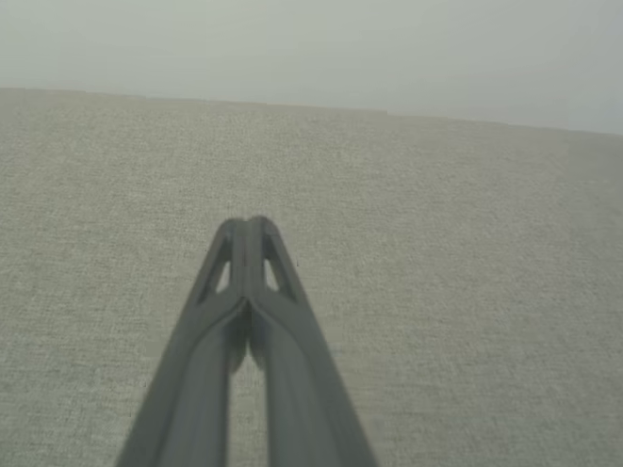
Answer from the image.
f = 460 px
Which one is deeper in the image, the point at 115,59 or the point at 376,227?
The point at 115,59
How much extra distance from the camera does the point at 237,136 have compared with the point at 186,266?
13.3 cm
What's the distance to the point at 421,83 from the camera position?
65.8 cm
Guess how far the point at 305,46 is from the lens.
60.6 cm
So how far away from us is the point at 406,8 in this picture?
58.8 cm
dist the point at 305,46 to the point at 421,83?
17.5 cm
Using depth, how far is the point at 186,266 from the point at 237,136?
16.6 cm
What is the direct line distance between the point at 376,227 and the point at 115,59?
49.0 cm
